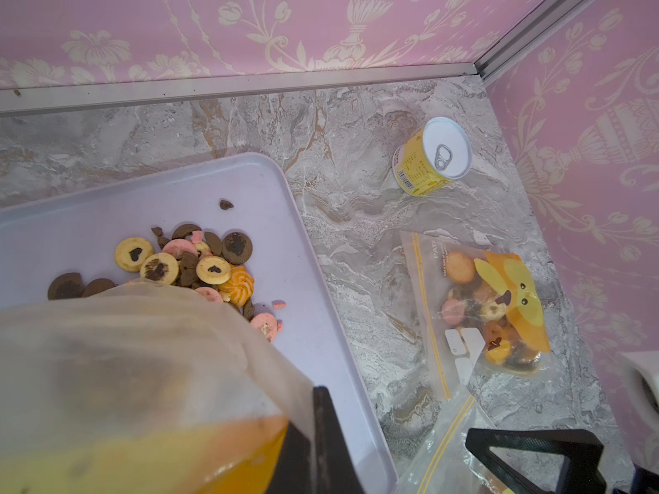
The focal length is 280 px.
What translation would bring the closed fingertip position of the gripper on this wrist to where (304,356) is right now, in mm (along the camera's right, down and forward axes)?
(-21, 57, 192)

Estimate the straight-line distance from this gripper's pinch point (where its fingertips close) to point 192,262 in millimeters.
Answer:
196

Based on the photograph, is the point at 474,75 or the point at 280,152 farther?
the point at 474,75

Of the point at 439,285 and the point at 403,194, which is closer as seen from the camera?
the point at 439,285

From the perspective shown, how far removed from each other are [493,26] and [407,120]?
21.2cm

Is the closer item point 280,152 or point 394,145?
point 280,152

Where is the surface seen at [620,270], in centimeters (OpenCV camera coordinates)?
(46.4, 3.5, 47.1)

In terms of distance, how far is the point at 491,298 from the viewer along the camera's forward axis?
0.364 m

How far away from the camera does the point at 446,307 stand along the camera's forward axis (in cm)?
35.0

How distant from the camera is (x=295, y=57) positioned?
0.345m

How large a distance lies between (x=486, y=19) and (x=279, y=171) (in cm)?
39.2

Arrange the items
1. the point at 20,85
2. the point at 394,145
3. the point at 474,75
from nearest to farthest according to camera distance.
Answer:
the point at 20,85 → the point at 394,145 → the point at 474,75

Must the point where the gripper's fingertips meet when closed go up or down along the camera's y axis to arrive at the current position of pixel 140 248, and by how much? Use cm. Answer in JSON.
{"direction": "up", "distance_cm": 4.8}

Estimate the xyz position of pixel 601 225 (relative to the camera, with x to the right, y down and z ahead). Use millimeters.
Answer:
(441, -32, 476)

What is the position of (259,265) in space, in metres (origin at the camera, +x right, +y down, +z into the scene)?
(-0.074, 0.018, 0.286)

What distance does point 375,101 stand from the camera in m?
0.392

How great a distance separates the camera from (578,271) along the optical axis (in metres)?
0.520

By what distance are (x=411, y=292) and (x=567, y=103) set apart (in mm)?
406

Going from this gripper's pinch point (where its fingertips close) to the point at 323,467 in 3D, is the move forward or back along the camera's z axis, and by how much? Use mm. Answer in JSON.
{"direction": "back", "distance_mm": 33}

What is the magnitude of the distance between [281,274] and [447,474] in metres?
0.252

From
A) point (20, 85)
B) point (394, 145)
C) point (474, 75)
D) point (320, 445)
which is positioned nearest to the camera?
point (320, 445)

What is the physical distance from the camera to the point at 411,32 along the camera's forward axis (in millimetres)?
384

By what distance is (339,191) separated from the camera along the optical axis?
34.3cm

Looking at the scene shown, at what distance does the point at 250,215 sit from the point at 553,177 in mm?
535

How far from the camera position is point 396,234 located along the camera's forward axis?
366 millimetres

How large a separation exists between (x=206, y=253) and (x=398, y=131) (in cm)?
30.4

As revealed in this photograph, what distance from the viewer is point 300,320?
29.3 centimetres
